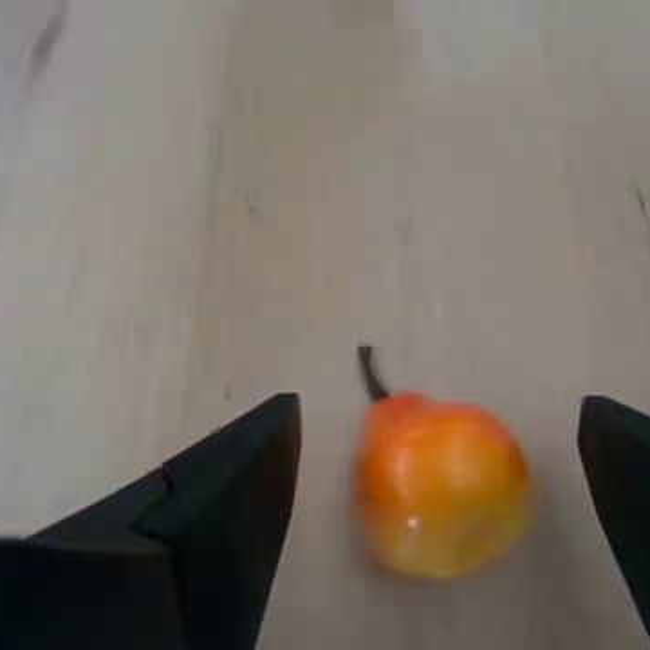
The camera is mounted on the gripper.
How far does the camera sit from the small orange pear-shaped fruit, in inches? No need to be exact.
Answer:
4
